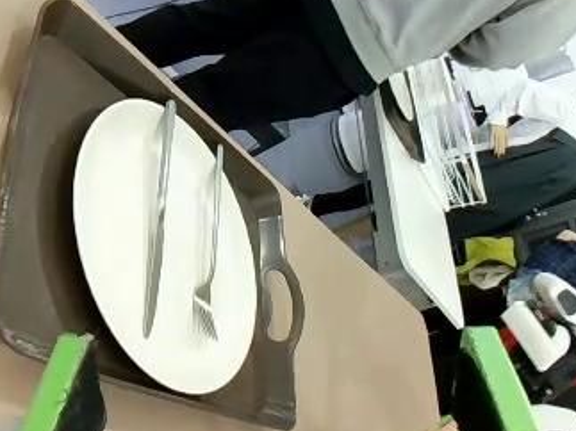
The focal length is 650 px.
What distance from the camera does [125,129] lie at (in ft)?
1.70

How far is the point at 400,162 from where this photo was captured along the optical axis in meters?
1.60

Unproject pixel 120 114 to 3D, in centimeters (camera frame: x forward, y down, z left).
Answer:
(51.3, -8.1, 13.7)

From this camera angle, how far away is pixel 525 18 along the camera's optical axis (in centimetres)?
116.1

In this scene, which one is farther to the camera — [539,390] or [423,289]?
[423,289]

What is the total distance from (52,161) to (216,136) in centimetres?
22.2

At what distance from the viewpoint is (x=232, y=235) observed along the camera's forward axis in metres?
0.64

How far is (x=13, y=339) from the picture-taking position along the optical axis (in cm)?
36.0

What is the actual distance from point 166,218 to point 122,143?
0.08 meters

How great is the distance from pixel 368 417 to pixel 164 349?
48.7cm

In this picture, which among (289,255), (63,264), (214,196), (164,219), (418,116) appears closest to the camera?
(63,264)

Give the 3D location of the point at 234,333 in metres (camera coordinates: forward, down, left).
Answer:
(0.592, 0.110, 0.049)

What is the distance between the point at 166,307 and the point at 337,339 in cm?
40.3

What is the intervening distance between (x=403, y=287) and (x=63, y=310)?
1.15 metres

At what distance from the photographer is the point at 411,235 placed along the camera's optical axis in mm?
1517

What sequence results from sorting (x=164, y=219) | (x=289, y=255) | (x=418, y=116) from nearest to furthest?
(x=164, y=219) → (x=289, y=255) → (x=418, y=116)

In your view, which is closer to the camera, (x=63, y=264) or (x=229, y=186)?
(x=63, y=264)

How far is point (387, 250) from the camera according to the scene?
1429 mm

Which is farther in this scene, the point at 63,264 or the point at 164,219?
the point at 164,219

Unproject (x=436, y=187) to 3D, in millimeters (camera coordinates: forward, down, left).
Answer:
(1936, -81, -450)

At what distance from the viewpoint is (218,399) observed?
0.57 metres

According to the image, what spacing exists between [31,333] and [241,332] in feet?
0.80

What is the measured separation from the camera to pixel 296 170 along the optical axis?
10.557 feet
